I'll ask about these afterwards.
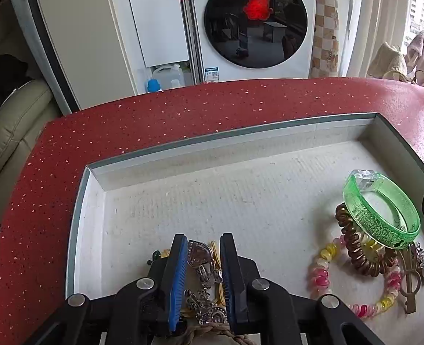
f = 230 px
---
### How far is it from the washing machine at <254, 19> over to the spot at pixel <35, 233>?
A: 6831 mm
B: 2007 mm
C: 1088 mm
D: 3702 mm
C

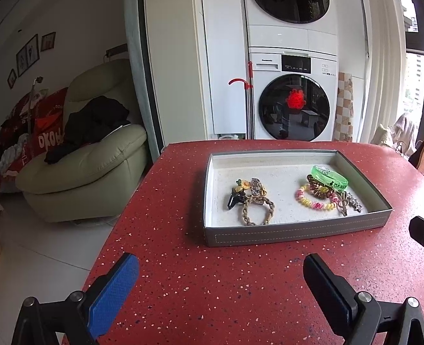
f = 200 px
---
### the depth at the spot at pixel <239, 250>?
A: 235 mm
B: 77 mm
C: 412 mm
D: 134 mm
A

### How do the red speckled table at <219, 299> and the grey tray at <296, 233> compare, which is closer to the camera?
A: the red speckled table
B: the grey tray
A

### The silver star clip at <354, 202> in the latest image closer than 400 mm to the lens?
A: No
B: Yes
B

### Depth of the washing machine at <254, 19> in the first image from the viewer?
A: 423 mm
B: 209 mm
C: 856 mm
C

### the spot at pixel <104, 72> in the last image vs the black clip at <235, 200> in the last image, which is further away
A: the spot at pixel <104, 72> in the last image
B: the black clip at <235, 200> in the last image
A

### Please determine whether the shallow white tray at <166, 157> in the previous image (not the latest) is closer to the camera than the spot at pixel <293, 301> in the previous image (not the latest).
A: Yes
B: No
B

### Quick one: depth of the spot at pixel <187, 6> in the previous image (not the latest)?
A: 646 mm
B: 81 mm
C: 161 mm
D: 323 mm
A

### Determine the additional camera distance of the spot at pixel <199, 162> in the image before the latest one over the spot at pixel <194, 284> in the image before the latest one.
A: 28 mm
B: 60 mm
B

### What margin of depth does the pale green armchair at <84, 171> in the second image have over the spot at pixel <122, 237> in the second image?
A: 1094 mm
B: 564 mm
B

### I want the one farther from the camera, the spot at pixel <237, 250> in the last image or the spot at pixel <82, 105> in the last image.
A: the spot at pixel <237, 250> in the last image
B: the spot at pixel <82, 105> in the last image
B

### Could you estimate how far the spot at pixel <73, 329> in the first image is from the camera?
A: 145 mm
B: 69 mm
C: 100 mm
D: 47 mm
D

